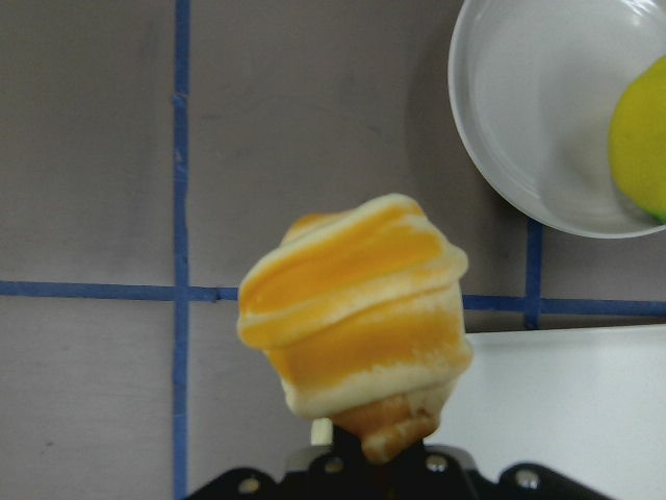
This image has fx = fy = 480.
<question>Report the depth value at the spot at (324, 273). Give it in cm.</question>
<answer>The spot at (324, 273) lies at roughly 11.4 centimetres from the camera.</answer>
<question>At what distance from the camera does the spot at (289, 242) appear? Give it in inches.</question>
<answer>Looking through the camera, the spot at (289, 242) is about 4.8 inches away.</answer>
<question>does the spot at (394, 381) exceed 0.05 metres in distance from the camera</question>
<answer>Yes</answer>
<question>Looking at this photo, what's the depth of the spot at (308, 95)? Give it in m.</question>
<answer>The spot at (308, 95) sits 0.320 metres from the camera.</answer>
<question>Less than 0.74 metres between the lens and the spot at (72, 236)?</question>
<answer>Yes</answer>
